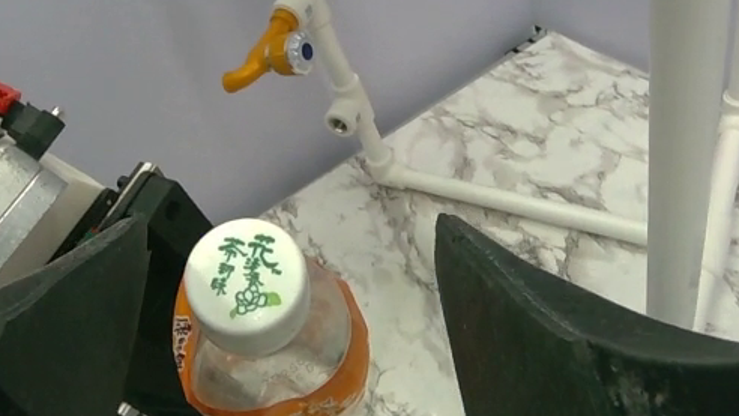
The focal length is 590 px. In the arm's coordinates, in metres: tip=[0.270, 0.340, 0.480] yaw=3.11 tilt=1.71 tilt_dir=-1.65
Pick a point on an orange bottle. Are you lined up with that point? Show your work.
Orange bottle: at (269, 328)
Spot straight below the gripper: (330, 305)
Offset right in the picture ≈ -0.007 m
Offset up in the picture ≈ -0.022 m
Picture right, in the arm's axes = (cos(yaw), sin(yaw)) = (cos(3.11), sin(3.11)) = (-1.000, 0.032)
Picture up, in the arm's axes = (-sin(yaw), cos(yaw)) = (-0.032, -1.000)
Move = offset right × picture right + offset up × picture up = -0.007 × (-1.000, 0.032) + (-0.022) × (-0.032, -1.000) = (0.008, 0.022) m
Goal = tip + move = (0.270, 0.340) + (0.008, 0.022) = (0.278, 0.362) m
Length of the move = √(0.008² + 0.022²) = 0.023 m
Lined up (within 0.02 m)? 0.023 ≥ 0.02, so no
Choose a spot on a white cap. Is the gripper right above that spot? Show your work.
White cap: at (245, 272)
Spot straight below the gripper: (330, 305)
Offset right in the picture ≈ -0.012 m
Offset up in the picture ≈ -0.010 m (as if seen from straight overhead; perspective puts the point's pixel above the landing spot)
Picture right, in the arm's axes = (cos(yaw), sin(yaw)) = (cos(3.11), sin(3.11)) = (-1.000, 0.032)
Picture up, in the arm's axes = (-sin(yaw), cos(yaw)) = (-0.032, -1.000)
Move = offset right × picture right + offset up × picture up = -0.012 × (-1.000, 0.032) + (-0.010) × (-0.032, -1.000) = (0.012, 0.010) m
Goal = tip + move = (0.270, 0.340) + (0.012, 0.010) = (0.282, 0.350) m
Length of the move = √(0.012² + 0.010²) = 0.016 m
Lined up (within 0.02 m)? 0.016 < 0.02, so yes
